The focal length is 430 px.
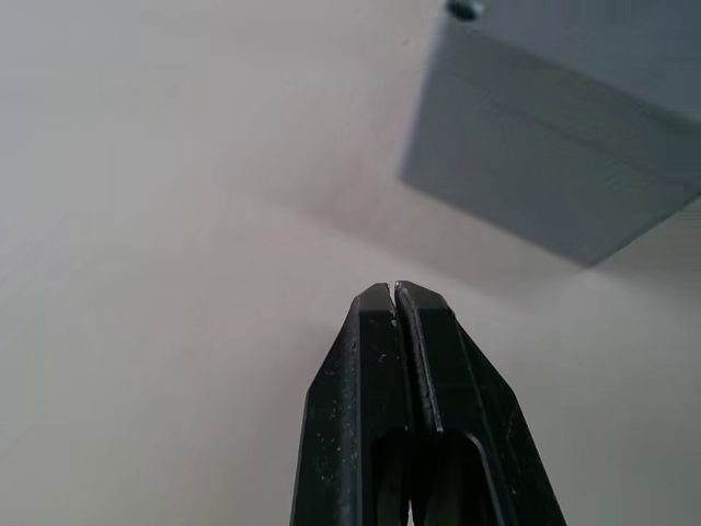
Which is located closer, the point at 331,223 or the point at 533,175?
the point at 533,175

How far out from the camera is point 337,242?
13.2 centimetres

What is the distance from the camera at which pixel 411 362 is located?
68mm

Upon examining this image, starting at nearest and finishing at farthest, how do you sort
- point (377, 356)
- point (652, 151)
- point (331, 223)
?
point (377, 356) < point (652, 151) < point (331, 223)

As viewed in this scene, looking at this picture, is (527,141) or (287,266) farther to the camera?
(287,266)

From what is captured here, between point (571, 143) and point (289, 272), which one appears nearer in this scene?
point (571, 143)

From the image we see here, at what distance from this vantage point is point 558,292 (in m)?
0.133

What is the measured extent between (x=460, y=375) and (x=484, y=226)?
8.7 cm

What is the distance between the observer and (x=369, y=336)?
0.069 m

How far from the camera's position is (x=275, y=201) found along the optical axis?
13.6cm

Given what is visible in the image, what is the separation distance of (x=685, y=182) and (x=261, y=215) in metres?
0.110

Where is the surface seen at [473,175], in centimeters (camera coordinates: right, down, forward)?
(3.6, -2.5, 12.6)

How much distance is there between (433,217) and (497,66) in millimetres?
57

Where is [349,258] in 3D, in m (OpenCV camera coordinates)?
(0.000, -0.001, 0.131)

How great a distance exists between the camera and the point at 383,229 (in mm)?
136

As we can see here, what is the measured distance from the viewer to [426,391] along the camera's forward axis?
0.201 ft

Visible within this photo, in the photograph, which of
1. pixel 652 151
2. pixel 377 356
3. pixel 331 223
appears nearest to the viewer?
pixel 377 356

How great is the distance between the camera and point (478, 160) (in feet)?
0.390

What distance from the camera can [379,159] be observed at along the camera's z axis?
14.8cm

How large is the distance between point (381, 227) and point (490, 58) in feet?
0.196

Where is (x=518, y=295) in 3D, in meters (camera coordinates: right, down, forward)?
(0.051, 0.011, 0.131)
